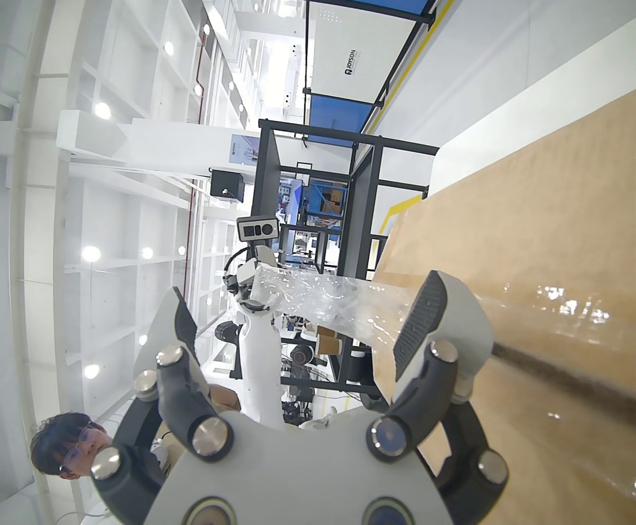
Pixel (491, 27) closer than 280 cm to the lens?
Yep
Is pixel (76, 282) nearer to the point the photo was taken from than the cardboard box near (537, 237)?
Nope
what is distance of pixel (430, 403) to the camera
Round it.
0.06 m
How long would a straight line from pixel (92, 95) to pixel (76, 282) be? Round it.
2.62 m
